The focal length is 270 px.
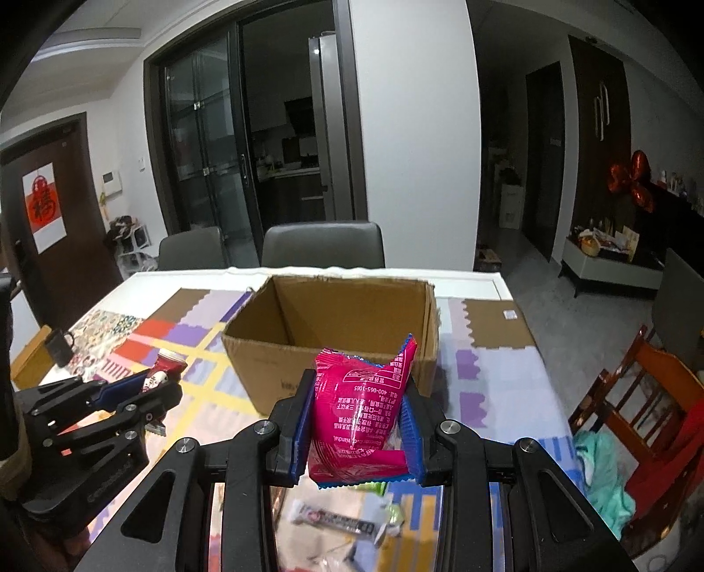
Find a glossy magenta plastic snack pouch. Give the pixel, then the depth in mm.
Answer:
(359, 409), 89 mm

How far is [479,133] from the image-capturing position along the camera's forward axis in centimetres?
102.4

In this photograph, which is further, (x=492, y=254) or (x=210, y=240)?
(x=492, y=254)

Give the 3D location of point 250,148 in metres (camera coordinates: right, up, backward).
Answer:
(-0.654, 0.957, -1.388)

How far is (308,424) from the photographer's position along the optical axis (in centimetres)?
8.6

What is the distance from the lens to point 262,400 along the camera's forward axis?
326 millimetres

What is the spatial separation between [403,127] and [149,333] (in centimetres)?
131.2

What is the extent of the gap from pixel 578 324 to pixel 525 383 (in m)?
1.704

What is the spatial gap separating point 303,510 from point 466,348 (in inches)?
14.00

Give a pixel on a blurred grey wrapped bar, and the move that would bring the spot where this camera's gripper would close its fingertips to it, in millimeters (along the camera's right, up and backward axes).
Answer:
[339, 521], offset (-19, -192, -87)

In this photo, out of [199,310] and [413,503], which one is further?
[199,310]

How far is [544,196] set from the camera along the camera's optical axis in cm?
226.1

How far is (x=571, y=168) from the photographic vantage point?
1567 millimetres

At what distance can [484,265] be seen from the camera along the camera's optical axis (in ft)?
5.720

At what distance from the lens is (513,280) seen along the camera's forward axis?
1.990 m

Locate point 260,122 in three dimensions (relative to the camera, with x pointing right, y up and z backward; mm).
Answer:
(-1297, 2464, -2931)

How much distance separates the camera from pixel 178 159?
4.828 ft

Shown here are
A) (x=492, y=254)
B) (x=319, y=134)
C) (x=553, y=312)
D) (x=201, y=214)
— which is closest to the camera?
(x=319, y=134)

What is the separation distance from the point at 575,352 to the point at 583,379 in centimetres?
22.5
